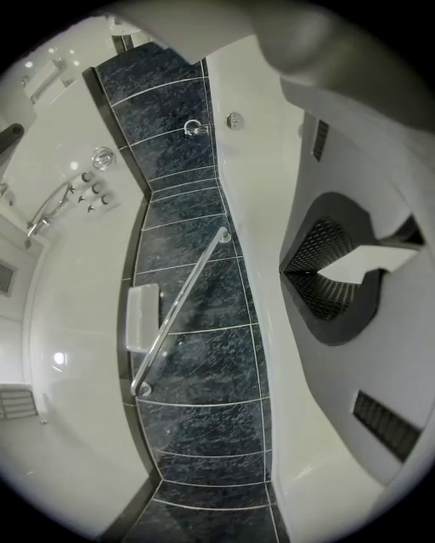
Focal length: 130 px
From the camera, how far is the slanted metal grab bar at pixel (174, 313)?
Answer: 12.2 in
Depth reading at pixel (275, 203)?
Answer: 17.2 in
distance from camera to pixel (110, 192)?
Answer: 22.8 in
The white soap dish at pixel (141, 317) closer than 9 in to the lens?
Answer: No
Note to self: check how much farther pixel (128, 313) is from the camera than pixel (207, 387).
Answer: 3.4 in
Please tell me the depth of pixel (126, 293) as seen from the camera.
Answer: 16.7 in
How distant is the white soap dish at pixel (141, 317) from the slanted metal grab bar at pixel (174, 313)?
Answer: 4.6 in
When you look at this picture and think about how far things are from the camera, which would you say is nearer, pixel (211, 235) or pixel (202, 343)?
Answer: Pixel (202, 343)
